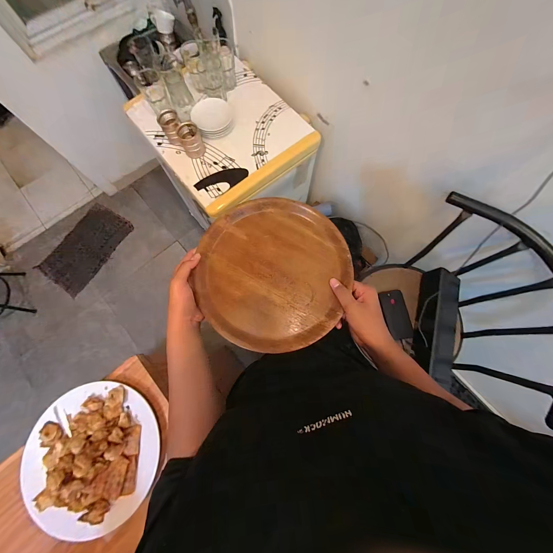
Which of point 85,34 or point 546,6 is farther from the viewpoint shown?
point 85,34

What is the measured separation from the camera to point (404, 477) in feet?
1.104

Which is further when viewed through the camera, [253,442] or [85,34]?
[85,34]

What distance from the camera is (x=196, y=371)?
0.408 metres

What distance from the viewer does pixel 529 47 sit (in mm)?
474

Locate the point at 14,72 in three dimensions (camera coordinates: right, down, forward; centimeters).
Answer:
(-111.4, -86.9, 99.7)

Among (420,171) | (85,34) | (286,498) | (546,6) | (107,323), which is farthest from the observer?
(107,323)

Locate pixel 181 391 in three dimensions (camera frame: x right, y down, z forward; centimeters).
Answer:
(-15.8, 19.1, 38.9)

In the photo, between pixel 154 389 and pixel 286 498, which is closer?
pixel 286 498

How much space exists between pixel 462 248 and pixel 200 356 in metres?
0.804

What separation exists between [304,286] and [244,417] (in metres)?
0.266

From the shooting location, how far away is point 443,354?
25.53 inches

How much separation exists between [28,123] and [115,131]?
0.380 m

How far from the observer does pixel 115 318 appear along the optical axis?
153.7 centimetres

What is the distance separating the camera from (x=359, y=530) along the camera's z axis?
1.102 ft

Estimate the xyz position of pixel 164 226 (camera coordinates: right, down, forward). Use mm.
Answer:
(-782, -350, 1640)

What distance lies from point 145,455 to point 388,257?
3.604 feet

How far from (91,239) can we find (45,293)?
0.438 m

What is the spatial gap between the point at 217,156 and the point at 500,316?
107.0 centimetres

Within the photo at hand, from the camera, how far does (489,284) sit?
28.54 inches

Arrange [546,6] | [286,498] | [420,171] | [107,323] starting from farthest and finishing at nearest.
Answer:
1. [107,323]
2. [420,171]
3. [546,6]
4. [286,498]

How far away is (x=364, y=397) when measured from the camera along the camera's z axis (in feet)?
1.320

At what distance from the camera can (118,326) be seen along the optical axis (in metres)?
1.538
